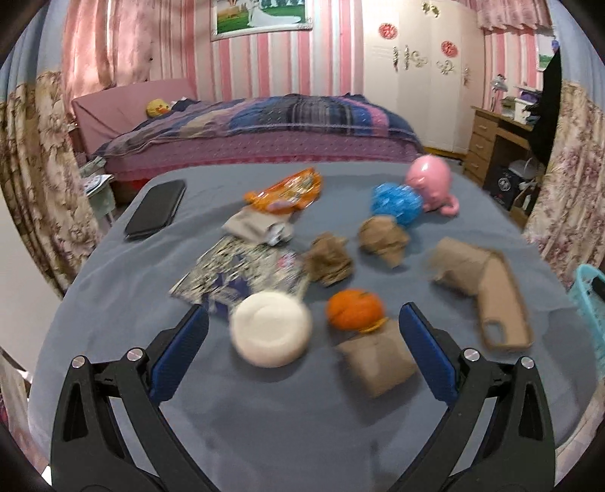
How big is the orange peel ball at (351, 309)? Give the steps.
True size: about 4.6 cm
Opposite edges: (325, 308), (385, 311)
Apparent size = sqrt((385 - 325)^2 + (311 - 308)^2) = 60 px
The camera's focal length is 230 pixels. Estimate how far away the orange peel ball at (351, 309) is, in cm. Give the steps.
Depth = focal length * true size / apparent size = 230 * 4.6 / 60 = 17.6 cm
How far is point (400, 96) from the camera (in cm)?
200.5
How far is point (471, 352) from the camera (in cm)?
6.1
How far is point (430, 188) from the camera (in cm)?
29.4
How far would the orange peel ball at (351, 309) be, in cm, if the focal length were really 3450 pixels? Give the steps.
Depth = focal length * true size / apparent size = 3450 * 4.6 / 60 = 264.5 cm
